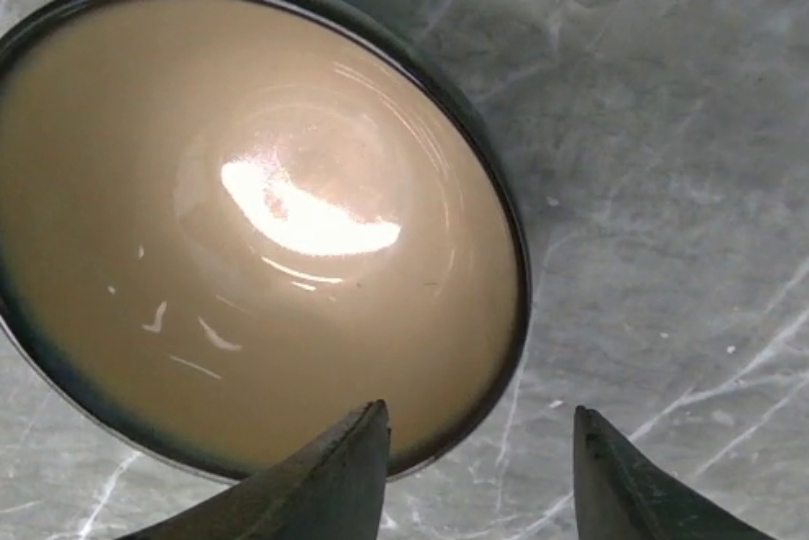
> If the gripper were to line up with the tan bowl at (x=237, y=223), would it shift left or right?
left
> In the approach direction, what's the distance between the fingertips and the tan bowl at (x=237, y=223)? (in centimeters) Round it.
6 cm
